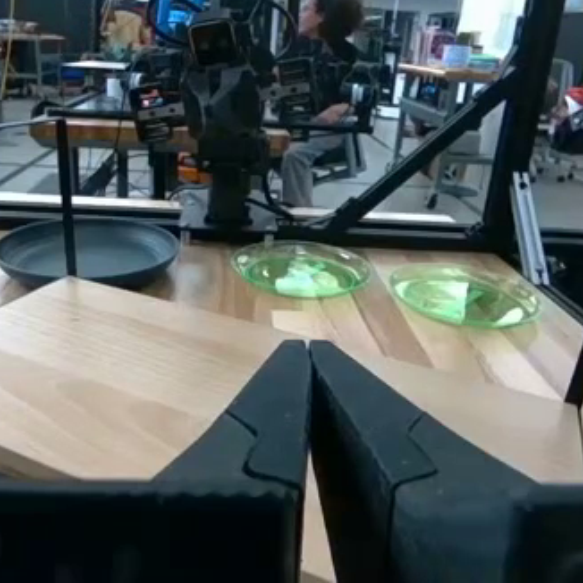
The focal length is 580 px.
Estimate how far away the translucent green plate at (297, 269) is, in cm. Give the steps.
True size ≈ 16.8 cm
Edge pixels: (235, 270), (371, 270)
Apparent size = 371 − 235 = 136 px
Depth = focal length × true size ÷ apparent size = 580 × 16.8 ÷ 136 = 71.6 cm
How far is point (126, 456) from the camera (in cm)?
30.1
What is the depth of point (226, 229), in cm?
77.6
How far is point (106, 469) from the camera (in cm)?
29.3
